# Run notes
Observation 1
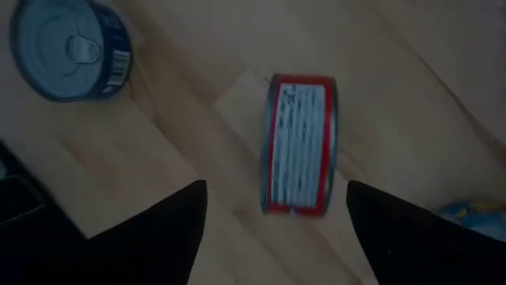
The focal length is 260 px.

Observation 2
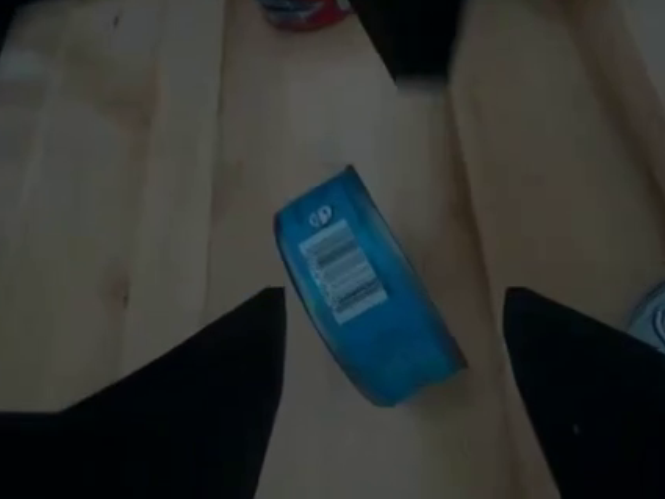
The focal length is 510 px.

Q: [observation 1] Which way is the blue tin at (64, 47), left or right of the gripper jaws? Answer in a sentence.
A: To center on the blue tin at (64, 47), the arm must translate left.
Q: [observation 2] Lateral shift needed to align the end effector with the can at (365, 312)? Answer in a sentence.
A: With respect to the gripper tips, the lateral displacement of the can at (365, 312) is 0.5 cm left.
